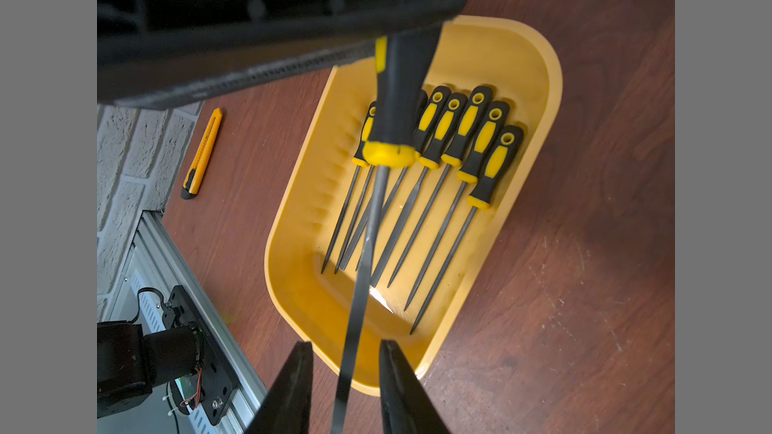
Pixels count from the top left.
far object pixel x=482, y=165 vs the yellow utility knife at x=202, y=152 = the yellow utility knife at x=202, y=152
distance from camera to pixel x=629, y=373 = 184 mm
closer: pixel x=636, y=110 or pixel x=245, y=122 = pixel x=636, y=110
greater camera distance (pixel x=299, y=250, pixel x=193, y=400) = pixel x=193, y=400
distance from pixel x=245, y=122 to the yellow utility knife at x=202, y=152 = 99 mm
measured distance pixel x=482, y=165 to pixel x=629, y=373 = 149 mm
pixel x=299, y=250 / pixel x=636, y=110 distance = 277 mm
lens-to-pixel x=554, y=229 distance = 203 mm
